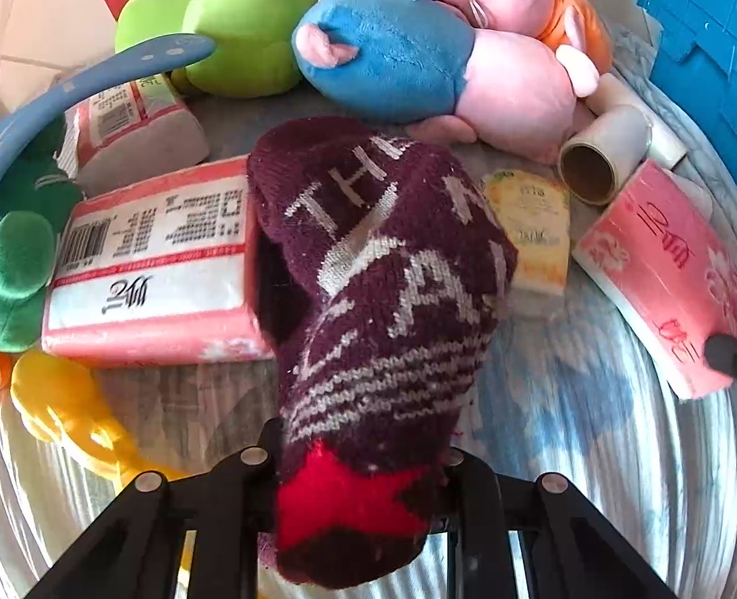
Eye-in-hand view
Query: Determine whether the maroon knit sock at pixel 379,304 or pixel 459,94 is closer to the camera.
Result: maroon knit sock at pixel 379,304
Query: Report the depth value at the yellow packet at pixel 531,224. Report lengths in inches. Digits only.
Result: 6.6
Query: Could you estimate how far pixel 453,386 is from the camera? Report lengths in inches. Digits only.
Result: 2.8
Query: distance from camera to pixel 362,391? Report lengths in inches. Digits only.
Result: 2.5
Query: I'm trying to figure out if pixel 503,448 or pixel 490,122 is closer to the camera. Which?
Result: pixel 503,448
Query: Now find how far the maroon knit sock at pixel 379,304 is from the yellow packet at pixel 531,224. Report lengths in inches. Digits only.
Result: 5.4
